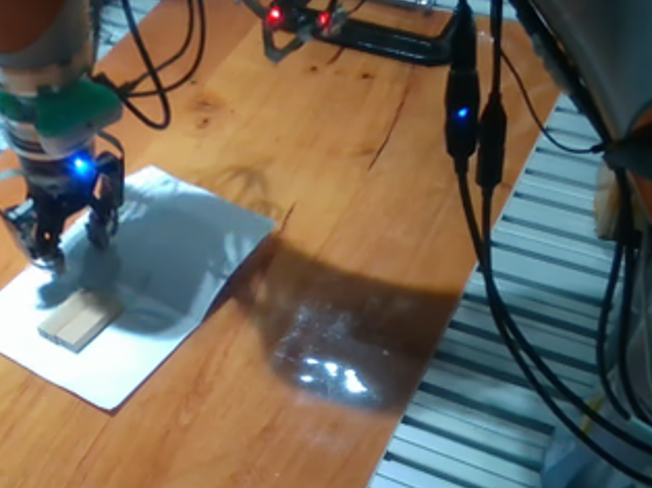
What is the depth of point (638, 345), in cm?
69.8
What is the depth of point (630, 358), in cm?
70.1
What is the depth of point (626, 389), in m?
0.70
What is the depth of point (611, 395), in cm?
71.8
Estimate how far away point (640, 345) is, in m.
0.70
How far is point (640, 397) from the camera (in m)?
0.69
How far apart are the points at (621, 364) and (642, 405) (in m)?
0.04
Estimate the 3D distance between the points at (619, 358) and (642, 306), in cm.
4.2
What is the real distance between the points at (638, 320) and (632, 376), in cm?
4.3
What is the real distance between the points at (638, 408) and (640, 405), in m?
0.003
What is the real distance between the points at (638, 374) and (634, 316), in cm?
4.8
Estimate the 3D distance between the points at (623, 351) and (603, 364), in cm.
3.1
